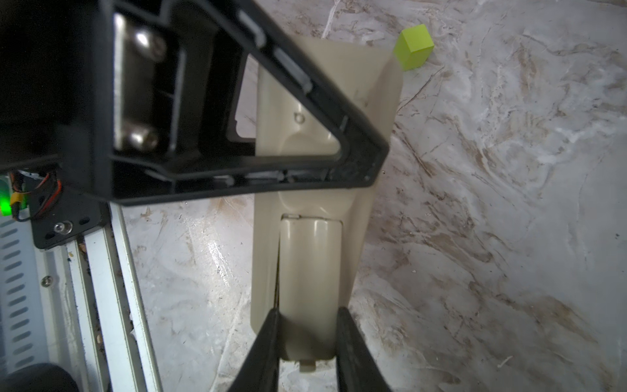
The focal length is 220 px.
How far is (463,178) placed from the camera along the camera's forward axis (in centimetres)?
24.9

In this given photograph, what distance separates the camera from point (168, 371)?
209 millimetres

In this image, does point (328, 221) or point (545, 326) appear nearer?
point (328, 221)

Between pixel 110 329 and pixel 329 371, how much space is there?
0.712 feet

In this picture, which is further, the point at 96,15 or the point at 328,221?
the point at 328,221

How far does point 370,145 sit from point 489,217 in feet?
0.82

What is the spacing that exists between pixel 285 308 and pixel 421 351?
0.20 meters

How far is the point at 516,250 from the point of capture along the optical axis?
233mm

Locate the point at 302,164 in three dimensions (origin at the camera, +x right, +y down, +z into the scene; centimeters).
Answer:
(-0.2, -0.8, 6.9)

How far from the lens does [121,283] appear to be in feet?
0.76

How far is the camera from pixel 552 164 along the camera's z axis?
25.3 centimetres

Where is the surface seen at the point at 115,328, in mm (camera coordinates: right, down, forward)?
(-190, 124, 217)

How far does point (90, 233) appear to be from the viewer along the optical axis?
236mm

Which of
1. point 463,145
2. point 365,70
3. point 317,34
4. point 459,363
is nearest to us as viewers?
point 365,70

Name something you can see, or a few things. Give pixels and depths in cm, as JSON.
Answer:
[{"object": "green cube", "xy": [413, 47], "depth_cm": 25.1}, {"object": "rounded battery cover", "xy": [310, 264], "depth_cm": 8.4}]

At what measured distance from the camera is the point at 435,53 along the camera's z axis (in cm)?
28.4

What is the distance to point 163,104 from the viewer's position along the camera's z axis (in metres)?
0.06

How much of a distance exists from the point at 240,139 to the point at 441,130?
25.0 centimetres
